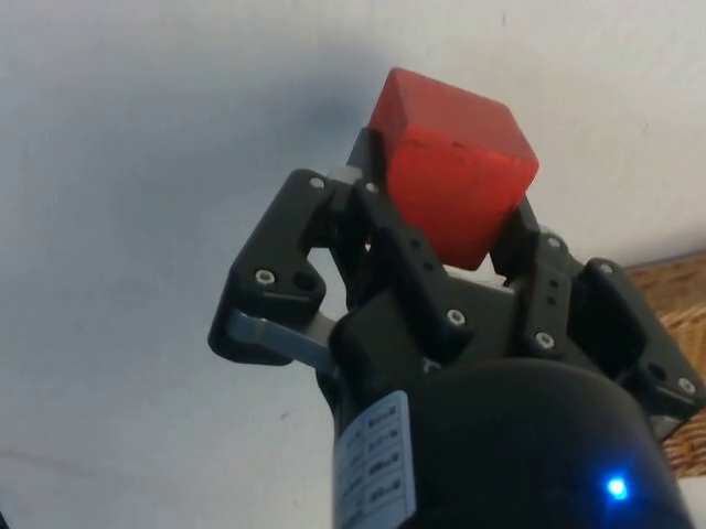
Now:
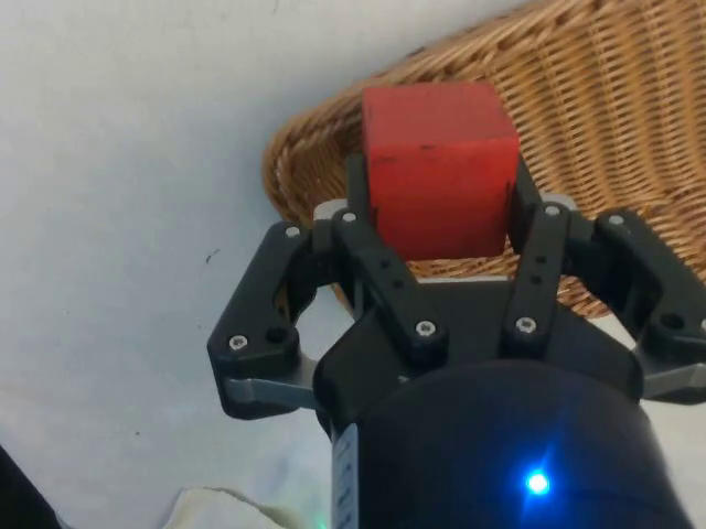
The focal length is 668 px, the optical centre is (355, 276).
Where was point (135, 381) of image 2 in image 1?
[176, 503]
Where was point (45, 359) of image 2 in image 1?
[97, 483]
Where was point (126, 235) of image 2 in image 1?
[218, 395]
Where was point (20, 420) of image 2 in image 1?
out of view
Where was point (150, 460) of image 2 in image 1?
out of view
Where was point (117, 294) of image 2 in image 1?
[190, 438]
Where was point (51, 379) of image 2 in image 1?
[95, 499]
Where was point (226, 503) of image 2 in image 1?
out of view
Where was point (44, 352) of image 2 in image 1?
[99, 478]
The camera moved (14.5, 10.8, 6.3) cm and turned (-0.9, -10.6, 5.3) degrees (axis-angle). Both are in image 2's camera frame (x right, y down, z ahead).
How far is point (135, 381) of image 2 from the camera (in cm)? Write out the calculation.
Match in image 1: (176, 503)
Lens distortion: small
Without the rotation = (176, 503) rotated by (0.9, 10.6, -5.3) degrees = (324, 495)
Parallax in x = 324 - 135 = 189 px
Pixels from centre = 324 - 355 = -31 px
Depth = (focal length · move right - pixels from centre · move ahead) / parallax = (668 · 14.5 - (-31) · 6.3) / 189 = (9686 - (-195.3)) / 189 = 9881.3 / 189 = 52.3 cm
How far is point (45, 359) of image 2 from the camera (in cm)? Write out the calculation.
Match in image 1: (97, 483)
Lens distortion: small
Without the rotation = (97, 483) rotated by (0.9, 10.6, -5.3) degrees = (250, 478)
Parallax in x = 250 - 45 = 205 px
Pixels from centre = 250 - 355 = -105 px
Depth = (focal length · move right - pixels from centre · move ahead) / parallax = (668 · 14.5 - (-105) · 6.3) / 205 = (9686 - (-661.5)) / 205 = 10347.5 / 205 = 50.5 cm
